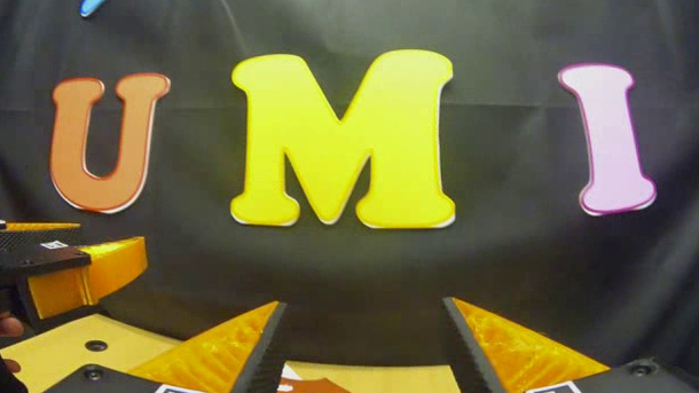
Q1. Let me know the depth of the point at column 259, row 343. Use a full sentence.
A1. Along the camera's viewing axis, the point at column 259, row 343 is 11.4 cm out.

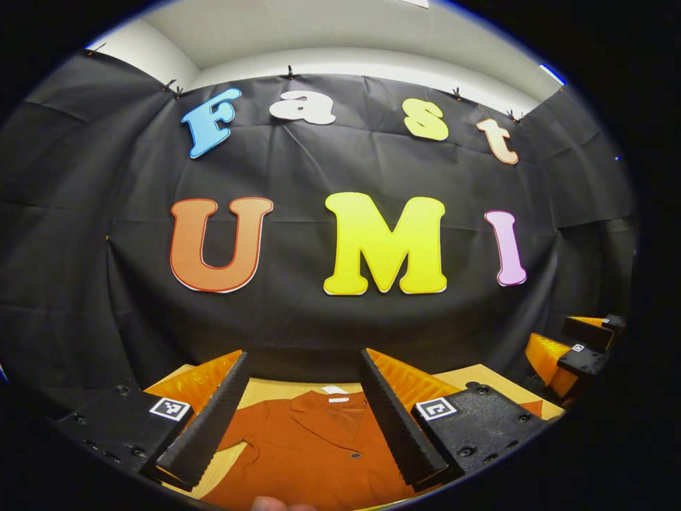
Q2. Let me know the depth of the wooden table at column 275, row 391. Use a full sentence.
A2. Along the camera's viewing axis, the wooden table at column 275, row 391 is 55.8 cm out.

